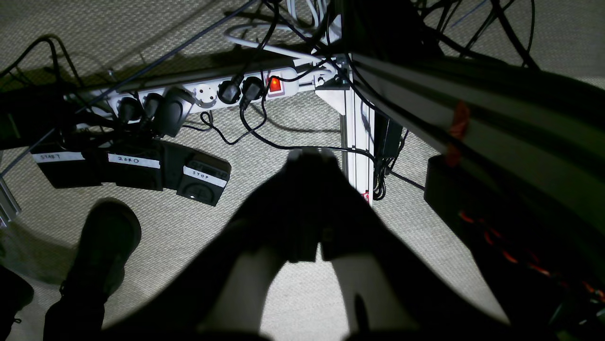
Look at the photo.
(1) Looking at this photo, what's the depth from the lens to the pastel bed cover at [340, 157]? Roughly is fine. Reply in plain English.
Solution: This photo doesn't show any pastel bed cover.
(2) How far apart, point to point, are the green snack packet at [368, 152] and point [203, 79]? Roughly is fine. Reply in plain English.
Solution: I can't spot any green snack packet.
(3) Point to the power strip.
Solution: [208, 95]
